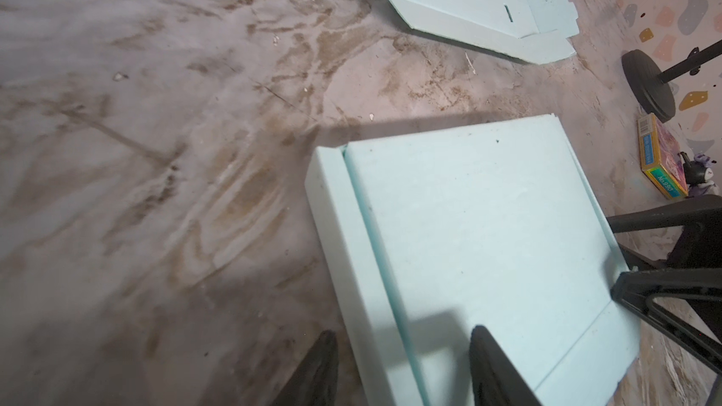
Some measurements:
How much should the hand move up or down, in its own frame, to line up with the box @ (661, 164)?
down 39 millimetres
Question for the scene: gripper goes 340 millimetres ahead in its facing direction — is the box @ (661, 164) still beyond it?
no
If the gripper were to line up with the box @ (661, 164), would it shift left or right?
right
